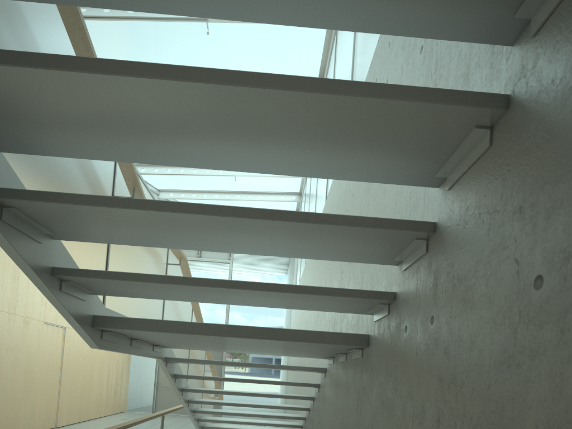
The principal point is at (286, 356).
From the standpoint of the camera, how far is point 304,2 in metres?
1.07

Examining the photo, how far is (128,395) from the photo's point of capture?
14219mm

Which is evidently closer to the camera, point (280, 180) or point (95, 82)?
point (95, 82)

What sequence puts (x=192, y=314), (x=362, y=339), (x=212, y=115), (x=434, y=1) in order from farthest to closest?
(x=192, y=314) > (x=362, y=339) > (x=212, y=115) > (x=434, y=1)

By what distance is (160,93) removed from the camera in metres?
1.19

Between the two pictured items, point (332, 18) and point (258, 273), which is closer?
point (332, 18)

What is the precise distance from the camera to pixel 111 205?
5.25ft

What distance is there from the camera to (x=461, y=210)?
1419mm

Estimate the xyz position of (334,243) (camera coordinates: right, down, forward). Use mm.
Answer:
(189, -438, 1835)

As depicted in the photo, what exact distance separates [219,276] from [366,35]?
1111cm

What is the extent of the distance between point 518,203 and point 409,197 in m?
0.97

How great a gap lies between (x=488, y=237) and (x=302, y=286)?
987mm

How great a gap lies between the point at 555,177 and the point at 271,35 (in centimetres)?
713

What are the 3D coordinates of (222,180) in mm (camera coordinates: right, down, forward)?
(-1624, -4465, 12050)

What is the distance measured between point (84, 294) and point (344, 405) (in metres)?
1.80

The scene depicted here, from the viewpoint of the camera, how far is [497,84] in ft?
4.04

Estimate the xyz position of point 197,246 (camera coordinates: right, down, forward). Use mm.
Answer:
(-377, -468, 2020)

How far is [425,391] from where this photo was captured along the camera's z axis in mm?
1622

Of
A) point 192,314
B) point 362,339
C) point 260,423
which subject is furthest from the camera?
point 260,423

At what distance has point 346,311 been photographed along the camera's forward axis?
2543mm

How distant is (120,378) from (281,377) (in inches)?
183

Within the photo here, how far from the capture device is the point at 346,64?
15.9 ft

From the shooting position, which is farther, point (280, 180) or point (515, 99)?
point (280, 180)
